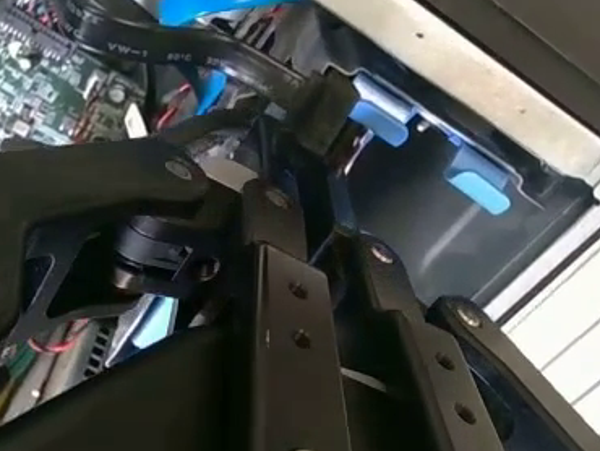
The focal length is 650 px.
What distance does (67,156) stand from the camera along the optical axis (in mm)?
99

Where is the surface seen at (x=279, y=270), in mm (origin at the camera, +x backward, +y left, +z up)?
(-99, 3, -7)

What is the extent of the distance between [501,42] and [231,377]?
0.276 feet

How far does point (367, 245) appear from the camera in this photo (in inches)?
5.11

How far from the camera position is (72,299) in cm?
10.6

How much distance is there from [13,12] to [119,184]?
20.0cm

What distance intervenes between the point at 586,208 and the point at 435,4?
61mm

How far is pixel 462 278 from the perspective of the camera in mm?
180

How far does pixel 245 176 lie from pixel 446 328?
5.0cm

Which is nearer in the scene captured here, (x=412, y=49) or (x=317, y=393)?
(x=317, y=393)

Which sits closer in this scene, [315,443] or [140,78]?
[315,443]

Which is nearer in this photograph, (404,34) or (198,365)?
(198,365)

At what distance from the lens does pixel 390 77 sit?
0.143 m

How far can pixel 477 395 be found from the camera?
95 mm

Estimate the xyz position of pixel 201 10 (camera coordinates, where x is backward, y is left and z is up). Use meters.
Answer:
(-0.126, 0.020, 0.043)

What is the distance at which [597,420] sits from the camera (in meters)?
0.431

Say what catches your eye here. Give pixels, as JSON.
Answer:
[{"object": "disk wire", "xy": [320, 114]}, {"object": "blue cable", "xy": [221, 2]}]

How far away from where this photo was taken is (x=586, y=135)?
0.136 m
